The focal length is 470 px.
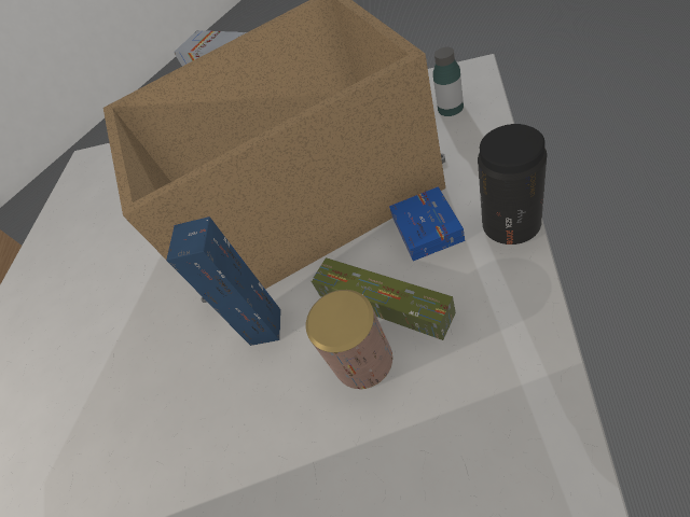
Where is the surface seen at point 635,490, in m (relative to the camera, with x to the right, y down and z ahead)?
(0.741, 0.592, 1.198)

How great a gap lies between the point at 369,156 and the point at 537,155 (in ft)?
0.66

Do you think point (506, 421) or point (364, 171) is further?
point (364, 171)

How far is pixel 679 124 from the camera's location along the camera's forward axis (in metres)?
1.83

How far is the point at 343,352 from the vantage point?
1.544 feet

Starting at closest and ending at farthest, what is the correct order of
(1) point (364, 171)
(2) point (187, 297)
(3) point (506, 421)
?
(3) point (506, 421) < (1) point (364, 171) < (2) point (187, 297)

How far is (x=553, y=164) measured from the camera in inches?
74.45

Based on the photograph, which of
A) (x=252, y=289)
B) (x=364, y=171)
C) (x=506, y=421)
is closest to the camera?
(x=506, y=421)

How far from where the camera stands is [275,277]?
2.212ft

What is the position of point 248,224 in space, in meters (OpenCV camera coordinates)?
(-0.121, -0.043, 0.589)

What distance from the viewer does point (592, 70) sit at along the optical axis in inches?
84.56

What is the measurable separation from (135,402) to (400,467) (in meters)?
0.37

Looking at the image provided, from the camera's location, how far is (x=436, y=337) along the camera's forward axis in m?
0.56

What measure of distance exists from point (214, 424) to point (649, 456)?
120.4 cm

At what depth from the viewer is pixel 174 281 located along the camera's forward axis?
2.435ft

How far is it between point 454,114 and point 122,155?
20.34 inches

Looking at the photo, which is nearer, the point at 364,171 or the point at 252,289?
the point at 252,289

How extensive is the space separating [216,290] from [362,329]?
17.3cm

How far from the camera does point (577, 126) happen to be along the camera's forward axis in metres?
1.97

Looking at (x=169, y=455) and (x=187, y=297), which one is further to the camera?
(x=187, y=297)

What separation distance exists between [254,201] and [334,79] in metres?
0.33

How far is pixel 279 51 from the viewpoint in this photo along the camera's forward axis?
2.334 ft

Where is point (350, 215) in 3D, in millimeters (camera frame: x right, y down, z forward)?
(8, -59, 655)
